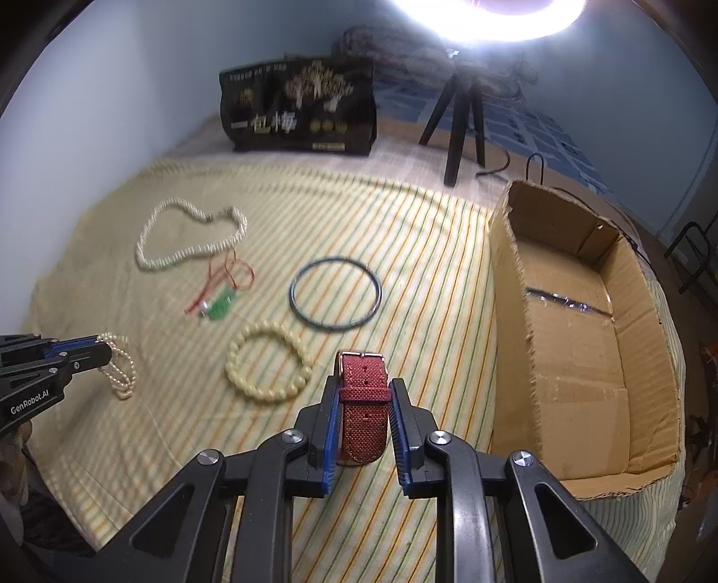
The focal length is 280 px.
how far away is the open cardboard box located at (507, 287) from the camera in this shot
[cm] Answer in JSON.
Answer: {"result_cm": 17.6}
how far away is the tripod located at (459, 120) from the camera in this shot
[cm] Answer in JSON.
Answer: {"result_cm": 27.5}
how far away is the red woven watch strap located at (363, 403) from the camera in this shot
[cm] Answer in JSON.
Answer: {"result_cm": 11.0}
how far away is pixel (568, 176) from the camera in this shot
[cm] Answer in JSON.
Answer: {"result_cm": 43.8}
